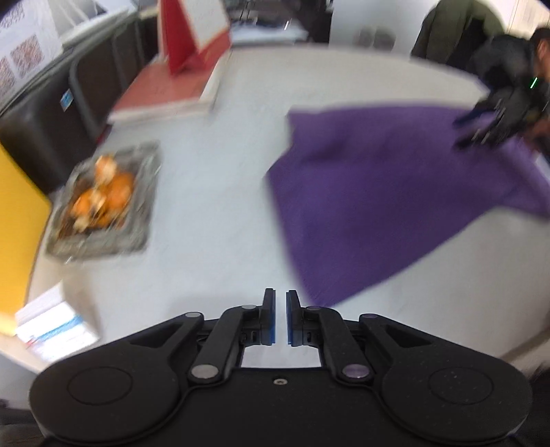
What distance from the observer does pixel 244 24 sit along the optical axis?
0.652m

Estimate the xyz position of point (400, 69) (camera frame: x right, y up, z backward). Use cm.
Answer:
(28.4, 40.1, -46.7)

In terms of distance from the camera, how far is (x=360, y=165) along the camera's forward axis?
0.292 metres

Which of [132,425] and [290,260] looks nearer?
[132,425]

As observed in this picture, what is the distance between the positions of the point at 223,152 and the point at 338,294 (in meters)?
0.218

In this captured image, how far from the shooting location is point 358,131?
1.054 feet

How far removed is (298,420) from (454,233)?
286 millimetres

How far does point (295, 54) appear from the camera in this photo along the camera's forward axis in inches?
18.67

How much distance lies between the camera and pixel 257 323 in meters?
0.102

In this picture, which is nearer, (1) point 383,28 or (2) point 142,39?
(2) point 142,39

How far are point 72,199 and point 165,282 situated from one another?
6.94 inches

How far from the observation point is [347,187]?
0.905 feet

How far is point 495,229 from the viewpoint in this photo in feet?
0.831

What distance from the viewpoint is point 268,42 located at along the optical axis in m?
0.558

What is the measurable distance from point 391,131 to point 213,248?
295mm

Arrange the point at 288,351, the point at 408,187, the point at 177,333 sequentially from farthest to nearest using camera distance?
the point at 408,187, the point at 288,351, the point at 177,333

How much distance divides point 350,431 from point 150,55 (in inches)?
24.99

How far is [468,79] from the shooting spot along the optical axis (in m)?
0.512

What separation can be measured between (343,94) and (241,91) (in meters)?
0.175

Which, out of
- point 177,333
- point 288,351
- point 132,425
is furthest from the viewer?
point 288,351

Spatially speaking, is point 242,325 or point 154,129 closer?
point 242,325

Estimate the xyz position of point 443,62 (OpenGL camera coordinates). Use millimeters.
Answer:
(805, 867, -854)

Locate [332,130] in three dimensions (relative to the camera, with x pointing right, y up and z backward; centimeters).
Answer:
(6.8, 14.2, -31.7)
